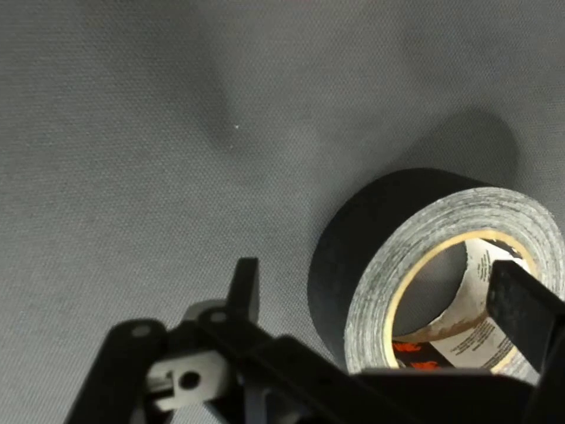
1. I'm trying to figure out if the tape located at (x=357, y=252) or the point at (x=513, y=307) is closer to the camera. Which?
The point at (x=513, y=307), I think.
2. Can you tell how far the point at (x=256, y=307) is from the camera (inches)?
The point at (x=256, y=307) sits about 5.7 in away.
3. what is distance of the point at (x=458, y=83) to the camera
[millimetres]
215 mm.
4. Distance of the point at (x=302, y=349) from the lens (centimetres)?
The point at (x=302, y=349) sits about 9.4 cm away.
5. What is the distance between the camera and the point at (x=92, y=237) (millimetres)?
191 mm, roughly.
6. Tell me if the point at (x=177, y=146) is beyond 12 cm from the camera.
yes
